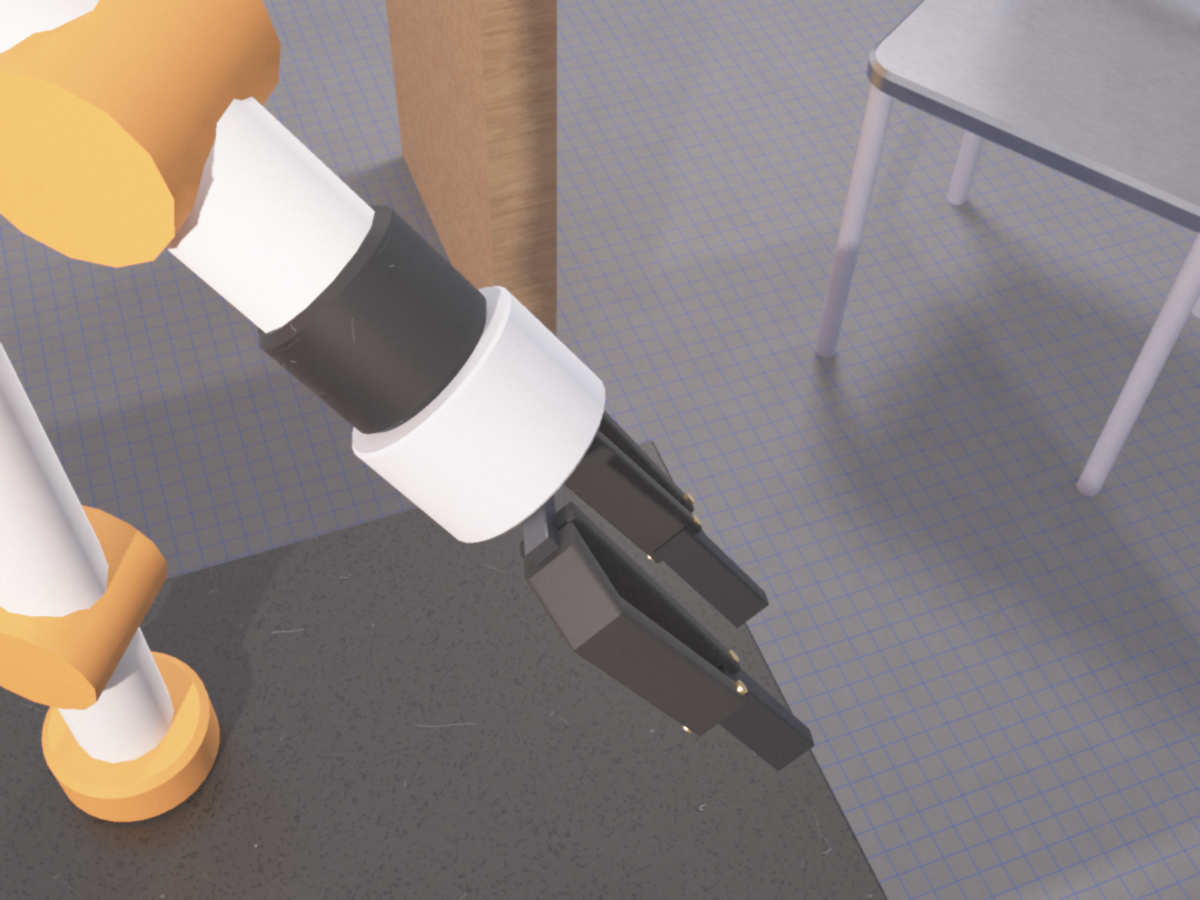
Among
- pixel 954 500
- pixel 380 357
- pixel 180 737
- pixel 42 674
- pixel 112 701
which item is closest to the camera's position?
pixel 380 357

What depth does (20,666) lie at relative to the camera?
1.957 ft

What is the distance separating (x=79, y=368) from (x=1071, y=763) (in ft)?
4.28

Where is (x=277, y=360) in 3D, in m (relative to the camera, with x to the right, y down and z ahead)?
(-0.093, -0.026, 0.406)

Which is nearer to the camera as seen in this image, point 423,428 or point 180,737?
point 423,428

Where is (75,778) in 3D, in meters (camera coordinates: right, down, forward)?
(-0.254, 0.159, 0.681)

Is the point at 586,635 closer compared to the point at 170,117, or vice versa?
the point at 170,117

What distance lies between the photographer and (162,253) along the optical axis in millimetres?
1963

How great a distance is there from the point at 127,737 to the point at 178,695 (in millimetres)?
43

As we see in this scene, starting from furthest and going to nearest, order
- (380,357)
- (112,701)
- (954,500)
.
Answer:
1. (954,500)
2. (112,701)
3. (380,357)

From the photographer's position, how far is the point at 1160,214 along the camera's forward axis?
55.65 inches

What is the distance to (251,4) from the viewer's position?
382 millimetres

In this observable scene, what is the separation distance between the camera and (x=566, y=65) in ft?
7.38

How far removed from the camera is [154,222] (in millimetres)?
364

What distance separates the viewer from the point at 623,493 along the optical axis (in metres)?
0.50

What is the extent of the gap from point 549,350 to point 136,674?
13.00 inches

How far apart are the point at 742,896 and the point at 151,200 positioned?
473 millimetres

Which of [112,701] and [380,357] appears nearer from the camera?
[380,357]

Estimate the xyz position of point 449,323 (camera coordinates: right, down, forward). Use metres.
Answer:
(-0.043, -0.036, 0.403)

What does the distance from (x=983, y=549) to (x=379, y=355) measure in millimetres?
1400

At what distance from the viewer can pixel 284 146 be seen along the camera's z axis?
15.12 inches

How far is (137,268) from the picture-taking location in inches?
76.52

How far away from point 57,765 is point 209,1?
44.7 cm
